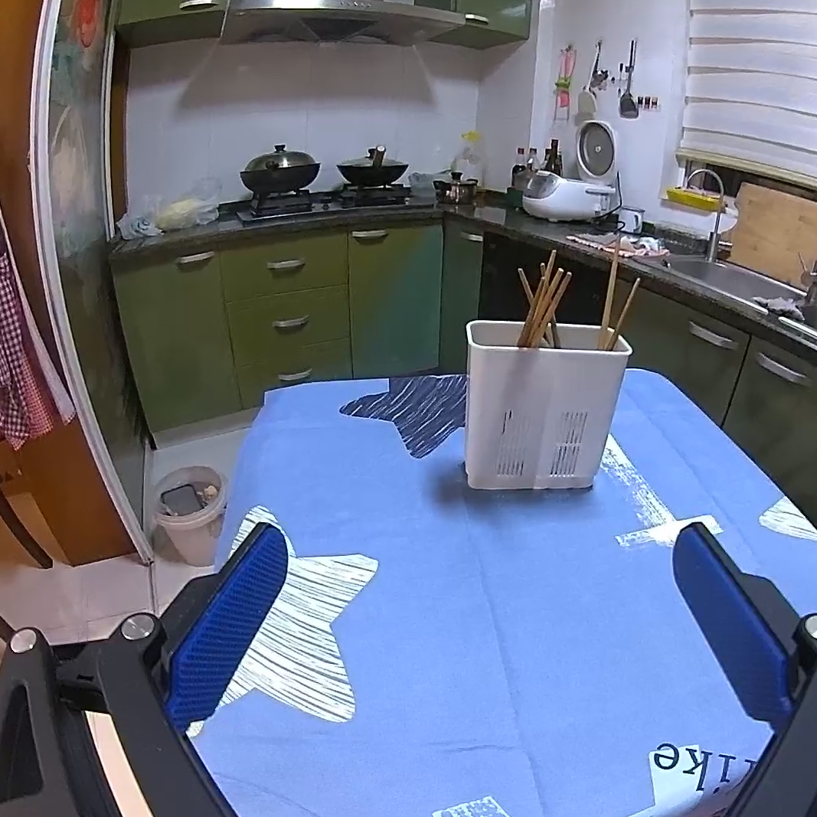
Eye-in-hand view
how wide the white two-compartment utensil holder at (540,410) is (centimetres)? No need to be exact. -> Maybe 14 centimetres.
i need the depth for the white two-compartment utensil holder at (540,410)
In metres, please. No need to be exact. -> I'd say 0.42 metres.
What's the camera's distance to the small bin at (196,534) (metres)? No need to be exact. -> Roughly 1.08 metres.
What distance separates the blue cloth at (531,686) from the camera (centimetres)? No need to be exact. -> Depth: 28 centimetres.
